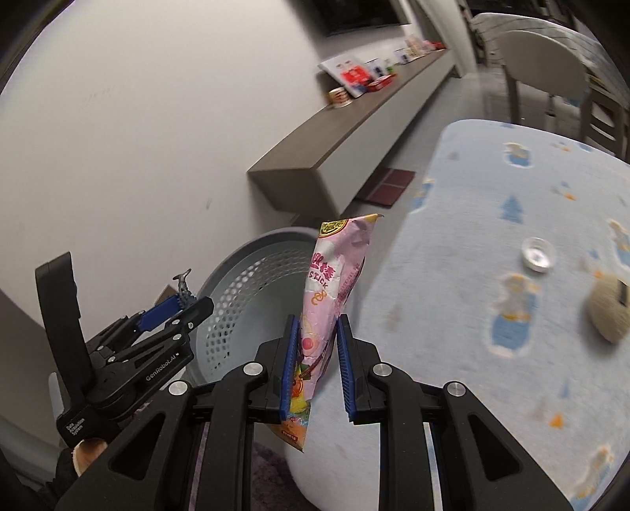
The light blue cloth at (491,196) lies at roughly 25 cm from the camera.
Looking at the spot at (130,271) and the pink snack wrapper at (334,283), the one further back is the spot at (130,271).
From the lens, the basket at (251,283) is about 41 cm away.
In camera coordinates, the spot at (146,325) has a depth of 18 cm.
When the spot at (384,134) and the spot at (119,203) are compared by camera distance, the farther is the spot at (384,134).
Relative to the camera, the spot at (366,68) is deeper than the spot at (309,388) by 81 cm.
A string stretched from the basket at (251,283) to the pink snack wrapper at (334,283) would measure 32 cm.
